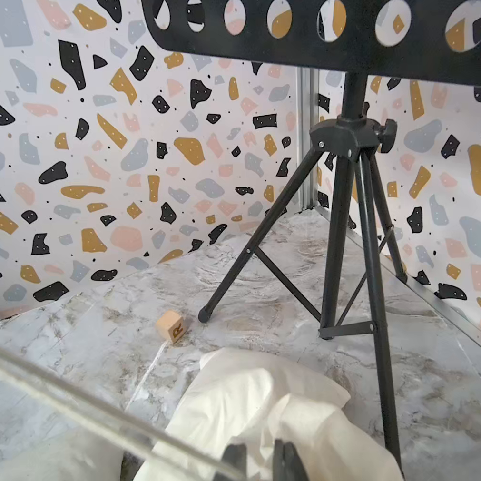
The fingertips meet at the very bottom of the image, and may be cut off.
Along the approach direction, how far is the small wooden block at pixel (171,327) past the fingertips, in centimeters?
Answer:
32.1
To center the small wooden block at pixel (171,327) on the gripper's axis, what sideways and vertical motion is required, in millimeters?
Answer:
left: 138, down: 176
